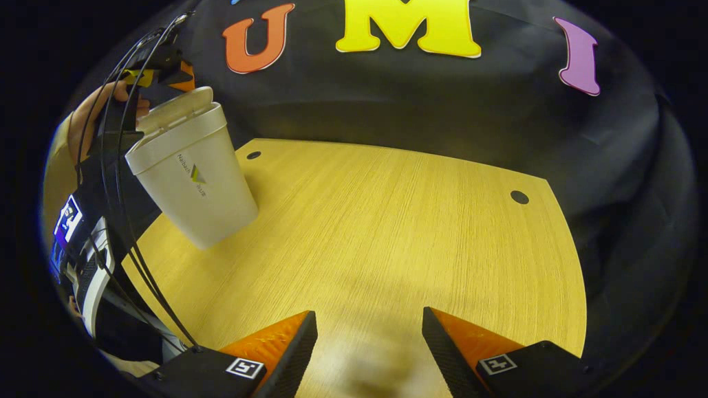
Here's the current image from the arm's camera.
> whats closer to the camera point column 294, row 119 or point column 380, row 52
point column 380, row 52
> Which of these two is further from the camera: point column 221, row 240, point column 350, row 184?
point column 350, row 184
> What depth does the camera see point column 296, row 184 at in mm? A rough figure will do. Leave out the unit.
547
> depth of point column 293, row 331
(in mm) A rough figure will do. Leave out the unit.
108
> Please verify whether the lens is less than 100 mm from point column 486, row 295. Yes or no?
No.
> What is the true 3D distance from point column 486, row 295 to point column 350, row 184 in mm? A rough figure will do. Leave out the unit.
395
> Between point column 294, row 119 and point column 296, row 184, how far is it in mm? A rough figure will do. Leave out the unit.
290
